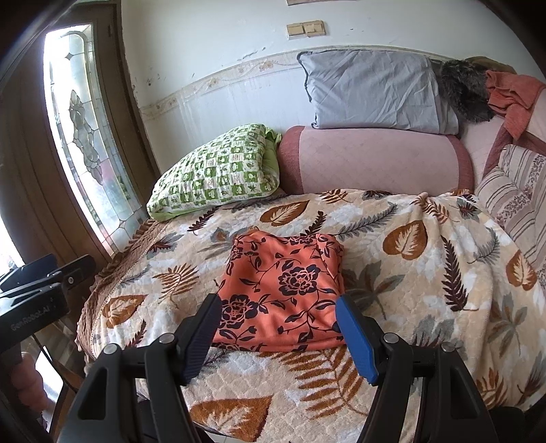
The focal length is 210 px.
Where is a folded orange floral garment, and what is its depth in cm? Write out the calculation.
Location: (283, 290)
Edges: (220, 282), (343, 281)
Size in pixels = √((343 - 220)² + (282 - 281)²) = 123 px
Real size ≈ 21.5 cm
Distance = focal length · real size / size in pixels = 210 · 21.5 / 123 = 36.7 cm
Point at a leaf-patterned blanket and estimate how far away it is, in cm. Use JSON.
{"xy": [427, 273], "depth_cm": 35.8}
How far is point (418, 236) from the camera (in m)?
0.446
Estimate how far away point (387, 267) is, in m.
0.403
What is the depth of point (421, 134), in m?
0.594
